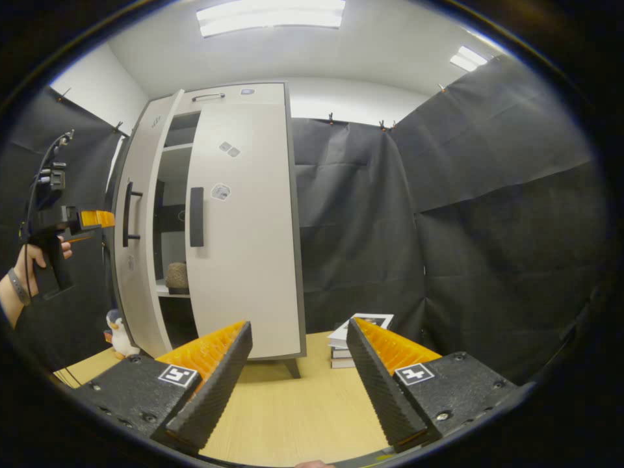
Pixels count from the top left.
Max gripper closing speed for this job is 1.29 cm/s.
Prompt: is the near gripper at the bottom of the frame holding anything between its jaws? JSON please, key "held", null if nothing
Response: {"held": null}

Prompt: The beige shoe cabinet at (216, 221) and the spot at (433, 205): which of them is farther from the lens?
Response: spot at (433, 205)

Prompt: How far is the spot at (416, 157) from where the picture was taken in cm? Just the number.
Response: 102.7

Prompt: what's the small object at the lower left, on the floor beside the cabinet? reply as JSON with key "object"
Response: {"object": "penguin-like plush toy"}

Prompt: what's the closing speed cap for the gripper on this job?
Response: The gripper closing speed is capped at 1.29 cm/s.

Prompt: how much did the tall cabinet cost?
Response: can't tell from the photo

Prompt: What's the z-distance of the point at (177, 276) from the camera in cm? Just the number.
Response: 39.4

